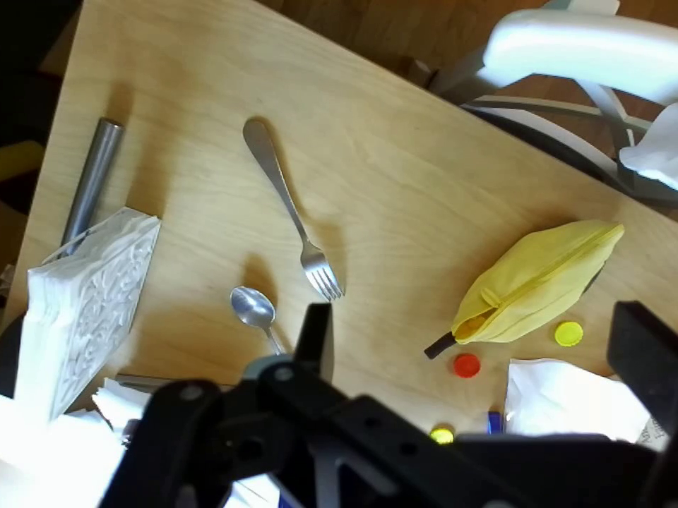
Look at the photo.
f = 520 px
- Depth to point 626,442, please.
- 8.9cm.
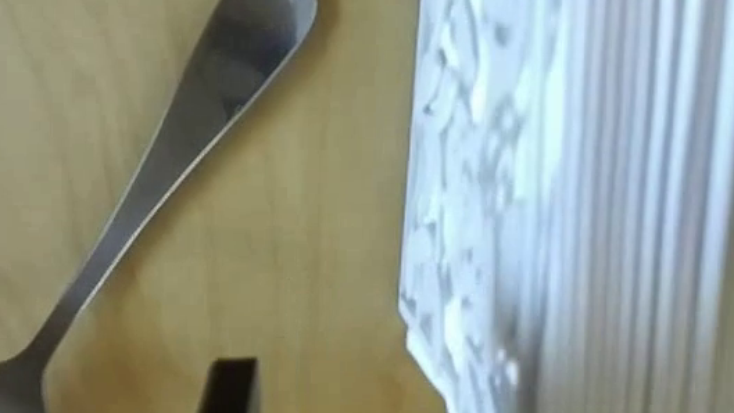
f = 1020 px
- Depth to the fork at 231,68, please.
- 27.4cm.
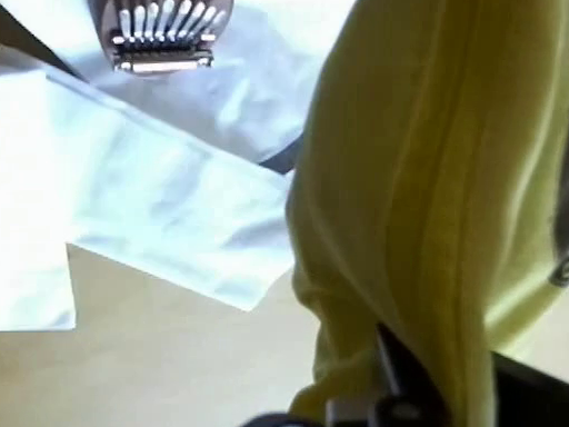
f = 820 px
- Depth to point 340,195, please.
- 15.4cm.
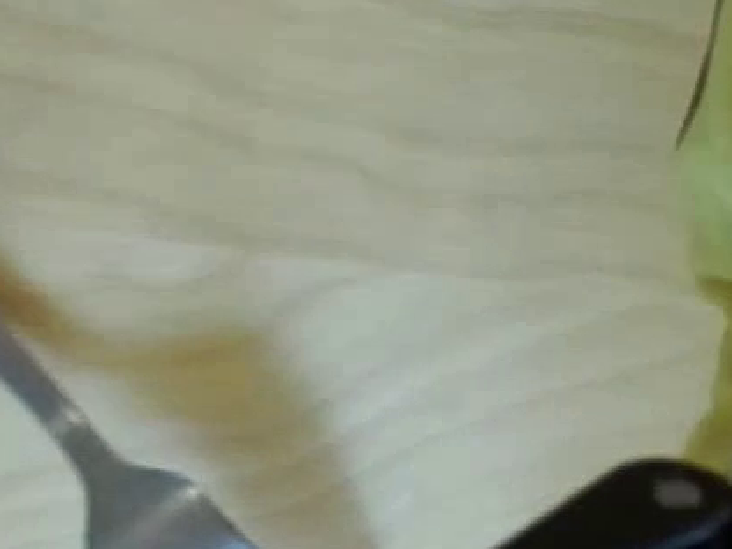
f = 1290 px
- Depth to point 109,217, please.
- 27.2cm.
